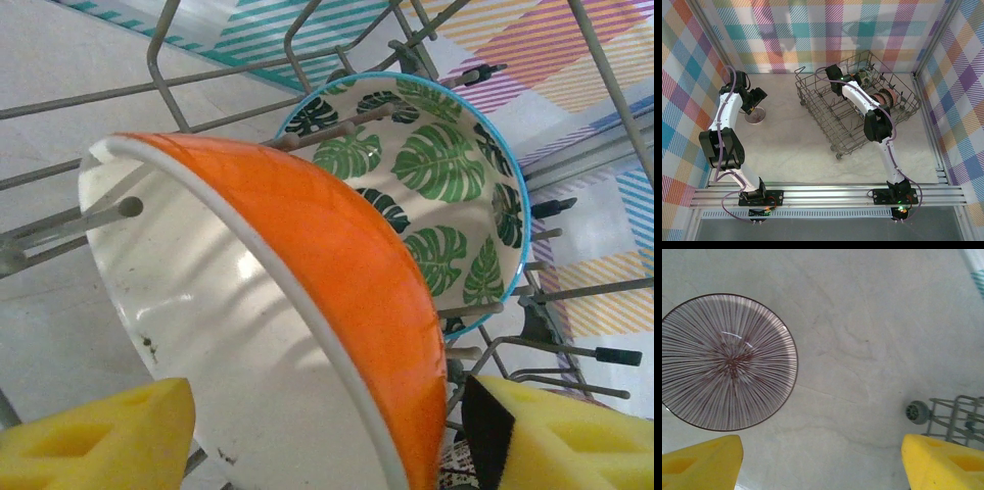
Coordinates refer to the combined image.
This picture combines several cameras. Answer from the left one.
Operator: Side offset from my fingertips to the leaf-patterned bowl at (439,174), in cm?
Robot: Right by 5.5 cm
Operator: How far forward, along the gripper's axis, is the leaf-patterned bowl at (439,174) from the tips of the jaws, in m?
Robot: 0.124 m
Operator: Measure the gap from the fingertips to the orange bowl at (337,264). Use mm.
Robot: 38 mm
